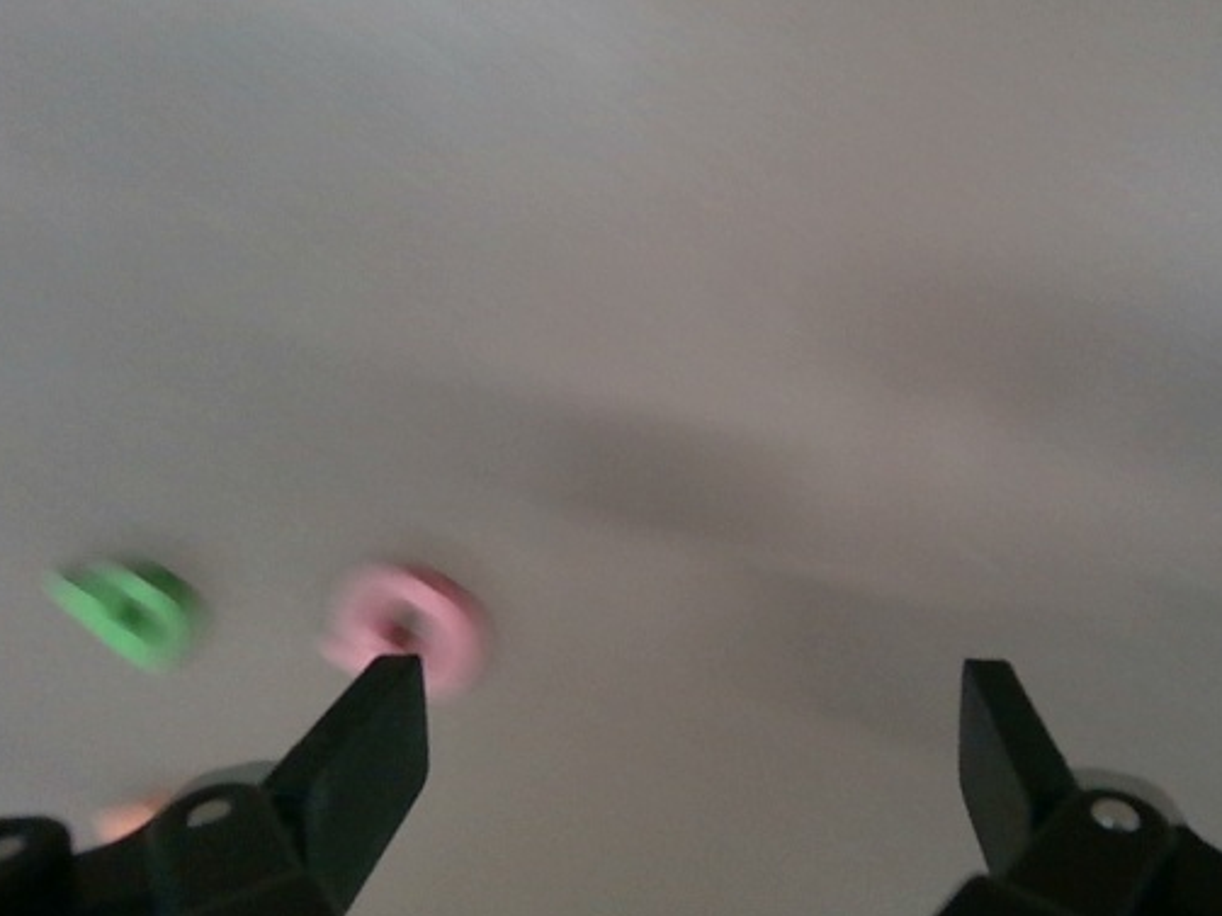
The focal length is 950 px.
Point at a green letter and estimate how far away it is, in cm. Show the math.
Position in the image: (125, 611)
Edges: (82, 562), (188, 648)
Size in pixels = √((188 - 82)² + (648 - 562)²) = 136 px
True size ≈ 3.8 cm
Depth = focal length × true size / size in pixels = 950 × 3.8 / 136 = 26.5 cm
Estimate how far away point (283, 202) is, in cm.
23.5
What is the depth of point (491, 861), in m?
0.264
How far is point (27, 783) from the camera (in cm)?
27.6
